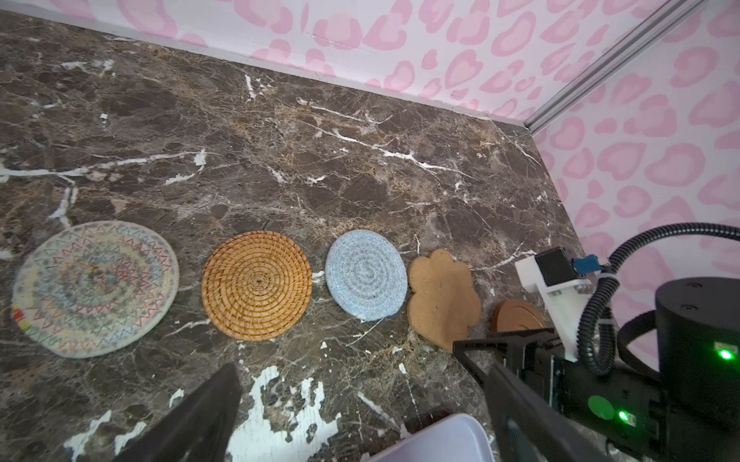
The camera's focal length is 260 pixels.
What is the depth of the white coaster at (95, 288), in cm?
21.2
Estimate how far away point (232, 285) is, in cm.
25.5
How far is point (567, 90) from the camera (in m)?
0.58
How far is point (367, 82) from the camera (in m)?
0.48
